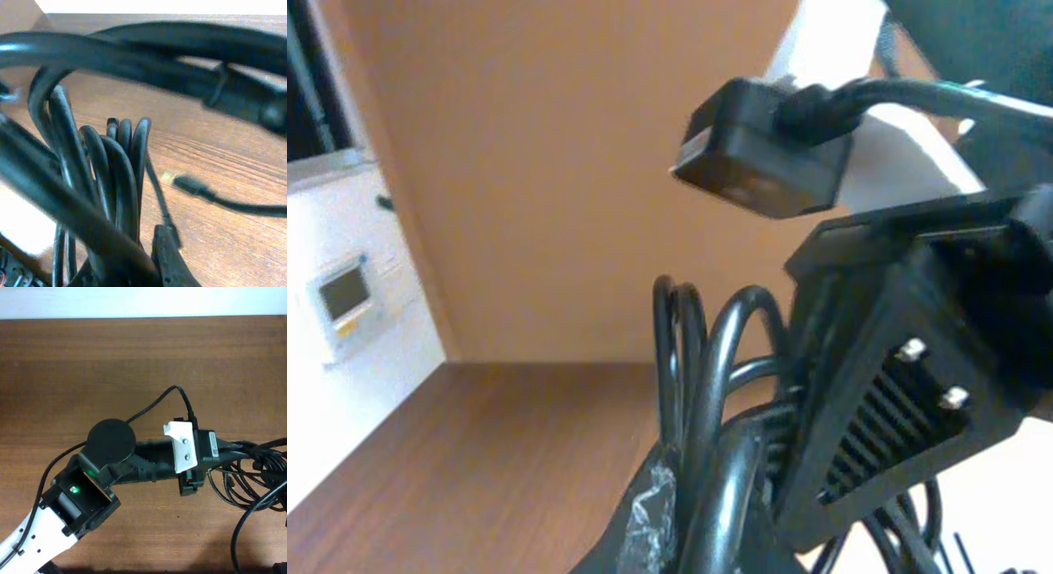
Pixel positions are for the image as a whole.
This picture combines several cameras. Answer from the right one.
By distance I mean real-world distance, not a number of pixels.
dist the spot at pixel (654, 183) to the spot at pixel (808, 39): 64.5 centimetres
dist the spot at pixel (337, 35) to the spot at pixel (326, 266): 34.4 centimetres
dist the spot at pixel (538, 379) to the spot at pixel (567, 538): 36.2 centimetres
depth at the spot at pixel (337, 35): 78.5 centimetres
